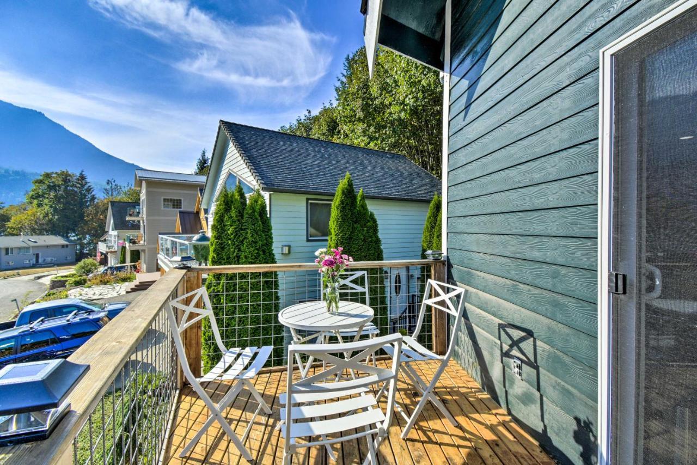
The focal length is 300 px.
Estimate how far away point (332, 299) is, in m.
2.580
